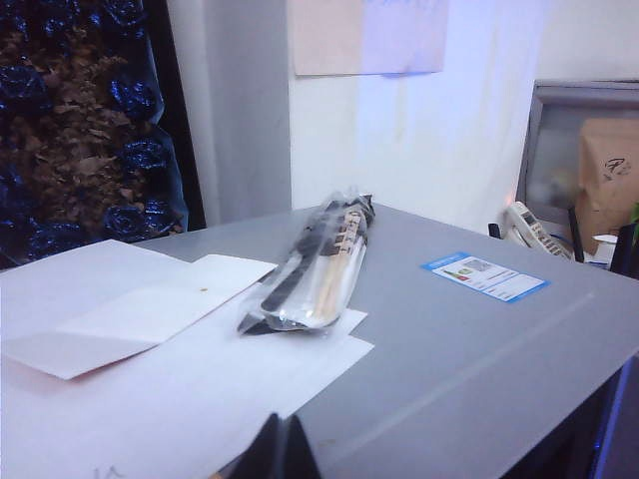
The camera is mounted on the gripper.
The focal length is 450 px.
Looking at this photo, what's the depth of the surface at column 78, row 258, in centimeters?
29.0 cm
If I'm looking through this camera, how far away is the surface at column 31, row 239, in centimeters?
42.5 cm
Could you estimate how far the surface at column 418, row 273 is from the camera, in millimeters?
284 mm
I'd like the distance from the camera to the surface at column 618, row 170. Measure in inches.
34.0 in
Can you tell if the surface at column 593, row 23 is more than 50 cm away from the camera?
yes
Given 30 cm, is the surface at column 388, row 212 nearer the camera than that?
no
